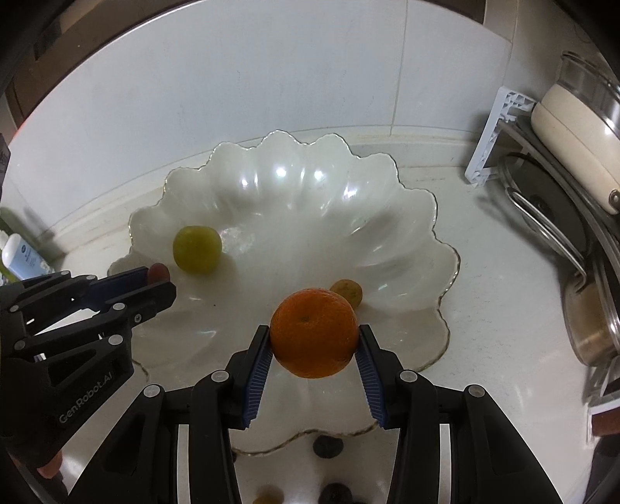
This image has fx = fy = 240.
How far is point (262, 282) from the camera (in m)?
0.217
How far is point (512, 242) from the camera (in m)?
0.243
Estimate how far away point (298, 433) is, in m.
0.108
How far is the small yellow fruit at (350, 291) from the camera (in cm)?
19.4
